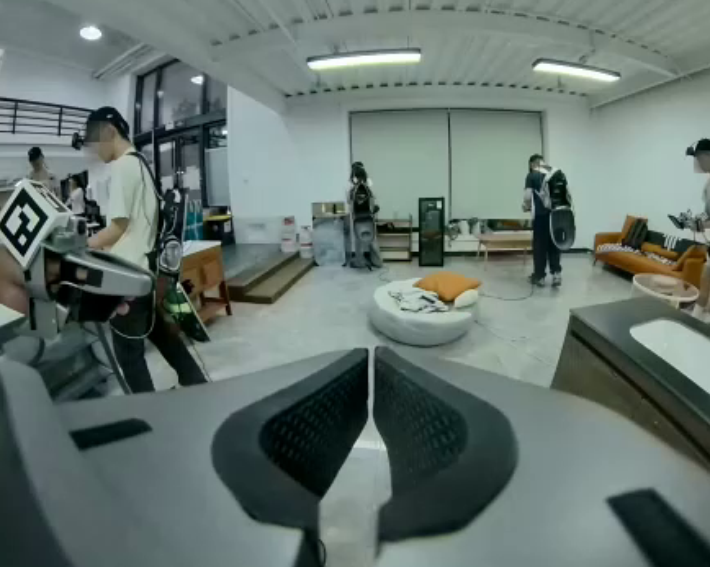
Tell me the distance from the viewpoint to the spot at (377, 276). (in m) Roughly is fine.
3.4
Tell me the distance from the viewpoint to the spot at (182, 67). (in m) Roughly is fine.
4.0
Tell me the distance from the viewpoint to the spot at (442, 229). (in m) Roughly is fine.
3.4
Tell me the distance from the viewpoint to the spot at (489, 46). (in m) Roughly is fine.
1.8
